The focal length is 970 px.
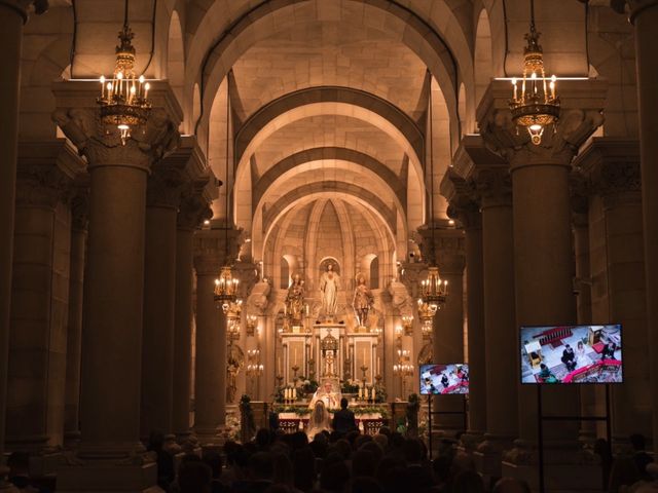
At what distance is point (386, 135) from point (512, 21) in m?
19.4

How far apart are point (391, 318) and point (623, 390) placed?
3464 centimetres

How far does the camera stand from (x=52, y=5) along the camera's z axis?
18234 mm

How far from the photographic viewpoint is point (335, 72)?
29.4 m

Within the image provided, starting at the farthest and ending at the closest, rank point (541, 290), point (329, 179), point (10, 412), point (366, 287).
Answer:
point (366, 287) > point (329, 179) > point (10, 412) > point (541, 290)

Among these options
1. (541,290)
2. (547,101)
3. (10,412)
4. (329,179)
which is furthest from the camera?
(329,179)

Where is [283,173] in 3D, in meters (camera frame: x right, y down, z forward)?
(-1.76, -2.83, 37.25)

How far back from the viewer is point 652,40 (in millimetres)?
9422

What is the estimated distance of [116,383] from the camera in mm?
13500

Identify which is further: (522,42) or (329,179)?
(329,179)

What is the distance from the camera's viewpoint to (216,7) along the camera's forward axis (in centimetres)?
2012

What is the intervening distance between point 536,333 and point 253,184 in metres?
25.5

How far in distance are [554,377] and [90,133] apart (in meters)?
7.40

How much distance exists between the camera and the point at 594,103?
14633 mm

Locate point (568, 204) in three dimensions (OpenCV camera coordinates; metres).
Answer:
(3.54, -0.62, 14.34)

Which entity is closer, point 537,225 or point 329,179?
point 537,225

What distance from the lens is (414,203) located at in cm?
3562

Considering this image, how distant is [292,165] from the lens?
37.3 m

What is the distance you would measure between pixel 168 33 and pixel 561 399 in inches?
352

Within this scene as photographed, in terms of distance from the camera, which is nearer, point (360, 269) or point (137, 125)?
point (137, 125)

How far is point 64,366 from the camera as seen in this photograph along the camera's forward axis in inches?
745

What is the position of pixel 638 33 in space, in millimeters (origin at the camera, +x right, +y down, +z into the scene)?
(3060, -2106, 9562)

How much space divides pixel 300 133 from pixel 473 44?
16.9 meters
